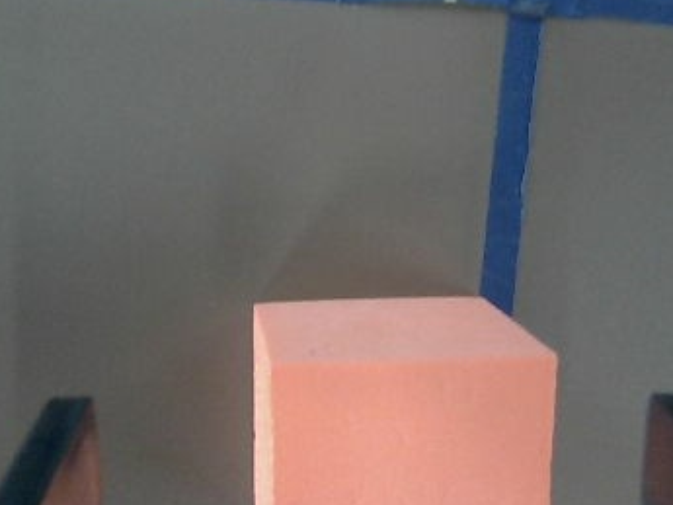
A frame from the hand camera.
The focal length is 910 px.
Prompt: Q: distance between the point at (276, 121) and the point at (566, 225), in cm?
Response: Roughly 8.3 cm in a straight line.

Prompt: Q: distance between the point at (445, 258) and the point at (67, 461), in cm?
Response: Roughly 13.7 cm in a straight line.

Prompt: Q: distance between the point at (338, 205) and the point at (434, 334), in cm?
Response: Roughly 4.9 cm in a straight line.

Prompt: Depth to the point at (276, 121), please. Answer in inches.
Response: The camera is 9.2 in from the point at (276, 121).

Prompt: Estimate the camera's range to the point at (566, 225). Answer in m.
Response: 0.247 m, roughly.

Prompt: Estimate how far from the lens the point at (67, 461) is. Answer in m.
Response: Looks like 0.129 m.

